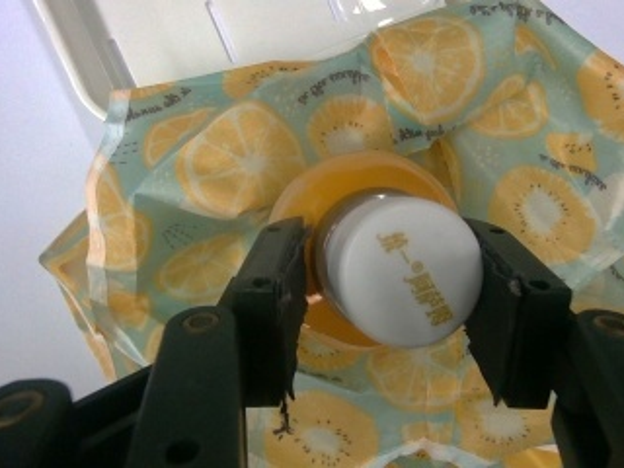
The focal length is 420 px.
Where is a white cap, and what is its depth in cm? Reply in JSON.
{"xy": [404, 260], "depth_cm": 8.5}
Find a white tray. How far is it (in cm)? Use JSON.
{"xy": [131, 43], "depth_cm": 22.4}
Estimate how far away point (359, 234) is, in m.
0.085
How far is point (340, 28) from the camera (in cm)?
23.6
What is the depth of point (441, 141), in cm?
21.1
